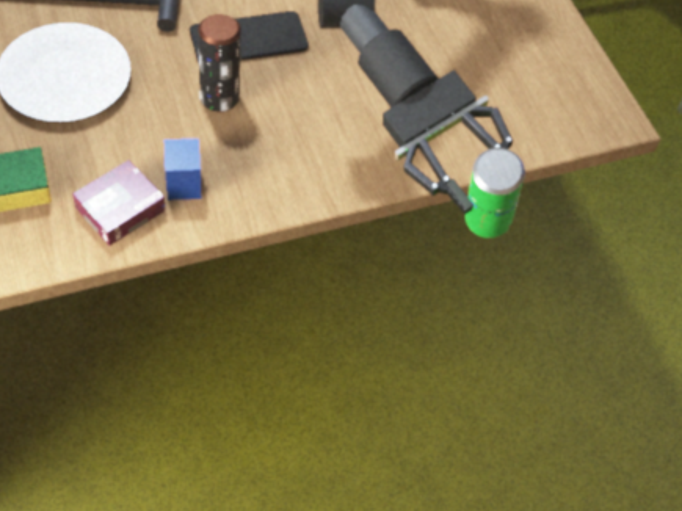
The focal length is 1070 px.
When you look at this photo, can you tell me which of the two, the box at pixel (x=119, y=202) or the point at (x=546, y=213), is positioned farther away from the camera that took it?

point at (x=546, y=213)

Give me the range from the camera to the plate at pixel (x=63, y=72). Give it in m. A rough figure will do.

1.4

Please report the distance between the lens and the point at (x=110, y=63). Give it in m. A rough figure will do.

1.4

